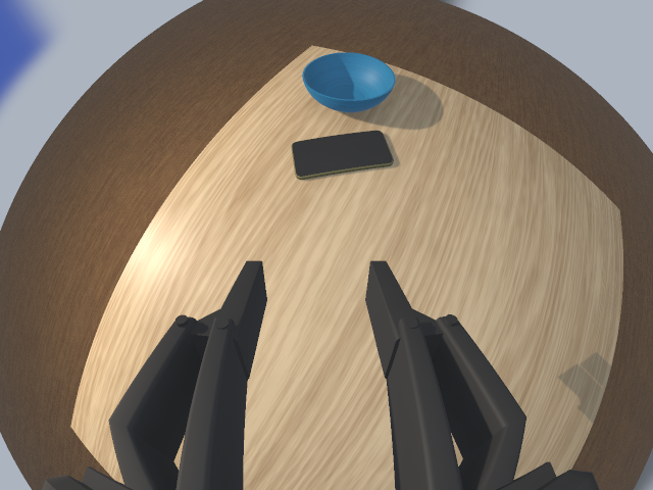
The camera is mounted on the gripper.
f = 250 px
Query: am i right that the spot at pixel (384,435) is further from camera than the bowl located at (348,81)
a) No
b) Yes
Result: a)
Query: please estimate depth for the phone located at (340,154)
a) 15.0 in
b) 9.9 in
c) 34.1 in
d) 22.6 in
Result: a)
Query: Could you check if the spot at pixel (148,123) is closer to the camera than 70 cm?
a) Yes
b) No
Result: b)
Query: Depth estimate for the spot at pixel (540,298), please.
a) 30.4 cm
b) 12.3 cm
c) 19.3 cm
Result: a)
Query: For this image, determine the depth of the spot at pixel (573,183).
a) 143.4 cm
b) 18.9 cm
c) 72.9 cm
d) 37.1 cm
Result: d)
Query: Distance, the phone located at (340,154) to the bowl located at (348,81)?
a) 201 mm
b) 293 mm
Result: a)
